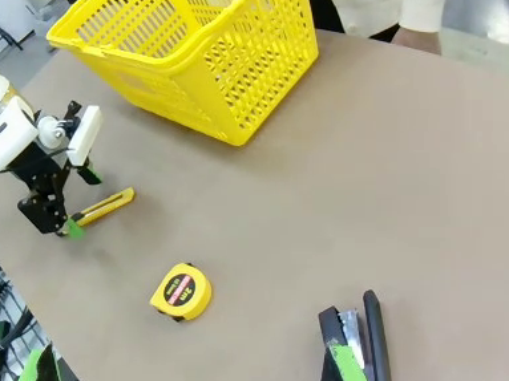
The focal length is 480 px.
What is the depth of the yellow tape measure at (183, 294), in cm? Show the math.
Real span ≈ 5.8 cm
Opposite edges: (170, 315), (200, 270)
Span in the image = √((200 − 170)² + (315 − 270)²) = 54 px
Distance from the camera = focal length × real span / span in the image = 480 × 5.8 / 54 = 51.6 cm
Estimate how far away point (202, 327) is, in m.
0.51
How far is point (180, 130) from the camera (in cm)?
71.2
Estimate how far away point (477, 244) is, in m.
0.40
